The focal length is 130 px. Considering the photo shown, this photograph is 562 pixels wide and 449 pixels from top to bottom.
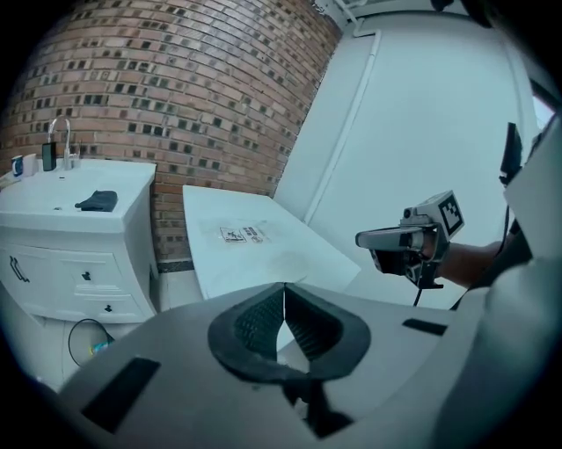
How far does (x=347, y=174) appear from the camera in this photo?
653 millimetres

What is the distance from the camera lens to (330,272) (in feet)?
1.470

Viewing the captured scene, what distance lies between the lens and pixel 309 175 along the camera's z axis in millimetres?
835

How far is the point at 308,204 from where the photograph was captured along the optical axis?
2.771ft

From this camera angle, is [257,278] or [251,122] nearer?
[257,278]

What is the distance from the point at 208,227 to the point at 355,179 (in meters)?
0.713

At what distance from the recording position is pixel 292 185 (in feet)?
3.101

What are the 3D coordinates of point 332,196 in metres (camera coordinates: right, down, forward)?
(0.298, -0.161, 0.724)

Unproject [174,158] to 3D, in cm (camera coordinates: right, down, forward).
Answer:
(-56.6, -34.5, 54.8)

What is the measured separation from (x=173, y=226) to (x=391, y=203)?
4.072 ft

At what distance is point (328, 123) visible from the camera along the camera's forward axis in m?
0.704

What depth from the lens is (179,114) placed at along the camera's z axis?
0.440m

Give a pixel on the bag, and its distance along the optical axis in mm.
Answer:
(244, 234), 463 mm

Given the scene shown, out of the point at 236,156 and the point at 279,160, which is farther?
the point at 279,160

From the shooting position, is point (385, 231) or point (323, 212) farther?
point (323, 212)

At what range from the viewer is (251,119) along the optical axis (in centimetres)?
65.9

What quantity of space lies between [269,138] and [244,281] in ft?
2.864

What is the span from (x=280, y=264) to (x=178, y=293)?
0.917 meters
